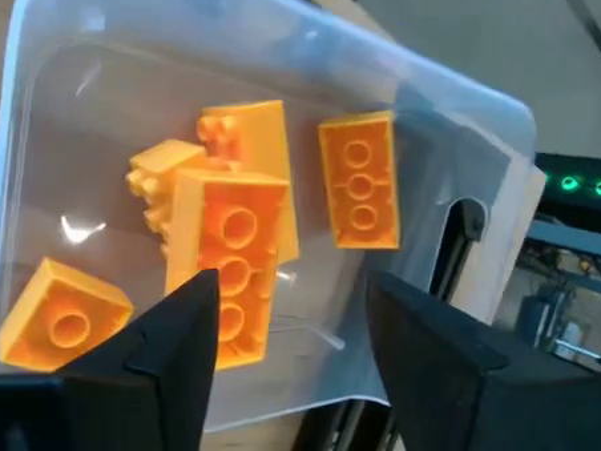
[request] To slide the yellow block @ (x=228, y=202) away from the yellow-orange block @ (x=355, y=136), which way should I push it, right or left, from the camera's view?
[reply] left
[request] Suppose a gust pushed the yellow block @ (x=228, y=202) rightward in the camera's view. Would that bring it nearer to the yellow-orange block @ (x=355, y=136) side to side?
[reply] yes
[request] Advising a photographer using on-camera flash on two matching objects: which risks being overexposed, the yellow-orange block @ (x=355, y=136) or the yellow block @ (x=228, y=202)?
[reply] the yellow block
